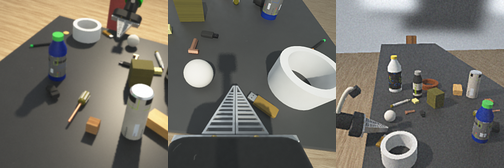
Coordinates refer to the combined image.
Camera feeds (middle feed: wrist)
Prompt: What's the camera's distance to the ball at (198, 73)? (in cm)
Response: 12.1 cm.

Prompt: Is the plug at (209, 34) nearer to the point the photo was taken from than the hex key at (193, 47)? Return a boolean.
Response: False

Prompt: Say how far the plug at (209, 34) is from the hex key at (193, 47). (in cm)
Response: 5.5 cm.

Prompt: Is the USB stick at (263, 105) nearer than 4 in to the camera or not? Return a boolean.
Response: False

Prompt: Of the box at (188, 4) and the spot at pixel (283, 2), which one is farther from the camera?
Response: The spot at pixel (283, 2).

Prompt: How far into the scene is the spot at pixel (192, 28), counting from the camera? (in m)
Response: 0.224 m.

